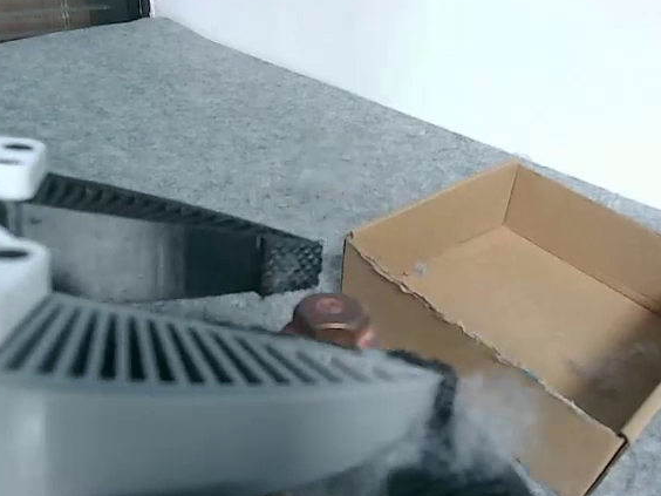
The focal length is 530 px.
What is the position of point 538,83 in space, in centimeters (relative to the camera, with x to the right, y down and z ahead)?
(18.7, -14.7, 46.9)

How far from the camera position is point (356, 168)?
442 millimetres

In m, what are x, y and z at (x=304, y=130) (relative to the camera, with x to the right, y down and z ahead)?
(-0.024, -0.108, 0.488)

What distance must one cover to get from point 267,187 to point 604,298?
24.6cm

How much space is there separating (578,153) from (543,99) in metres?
0.058

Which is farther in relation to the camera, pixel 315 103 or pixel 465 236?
pixel 315 103

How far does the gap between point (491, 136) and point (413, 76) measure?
102mm

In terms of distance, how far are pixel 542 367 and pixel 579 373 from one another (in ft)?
0.068

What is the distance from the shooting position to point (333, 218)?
378 millimetres

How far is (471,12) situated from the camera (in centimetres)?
48.0

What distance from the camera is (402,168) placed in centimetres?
45.2

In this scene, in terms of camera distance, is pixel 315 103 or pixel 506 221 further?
pixel 315 103

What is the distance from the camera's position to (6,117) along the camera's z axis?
0.448 metres

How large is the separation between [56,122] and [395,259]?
0.315m

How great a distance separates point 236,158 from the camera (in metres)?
0.432

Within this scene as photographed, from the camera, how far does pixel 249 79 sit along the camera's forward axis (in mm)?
578

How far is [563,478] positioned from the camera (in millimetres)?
214

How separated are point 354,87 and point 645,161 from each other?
0.302m

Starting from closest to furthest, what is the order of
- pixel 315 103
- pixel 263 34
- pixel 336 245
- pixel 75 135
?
pixel 336 245 < pixel 75 135 < pixel 315 103 < pixel 263 34

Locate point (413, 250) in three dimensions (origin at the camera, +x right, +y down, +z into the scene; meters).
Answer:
(0.052, 0.001, 0.330)

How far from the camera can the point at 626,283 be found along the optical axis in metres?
0.327

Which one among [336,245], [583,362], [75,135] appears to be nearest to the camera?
[583,362]

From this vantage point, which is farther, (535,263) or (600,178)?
(600,178)
